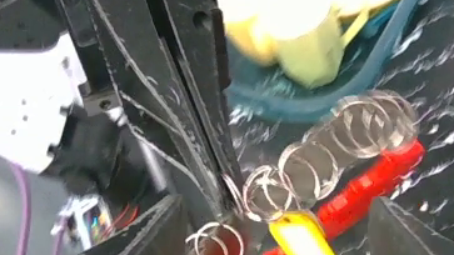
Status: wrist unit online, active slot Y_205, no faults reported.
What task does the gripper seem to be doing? Picking up or handling objects on a surface
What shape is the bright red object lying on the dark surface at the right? It is long and narrow, like a stick or tube.
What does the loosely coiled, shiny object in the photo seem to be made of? Thin metal wire
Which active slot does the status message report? The active slot is Y_205.
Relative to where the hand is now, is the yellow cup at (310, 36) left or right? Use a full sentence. Horizontally, the yellow cup at (310, 36) is offset from the gripper to the right.
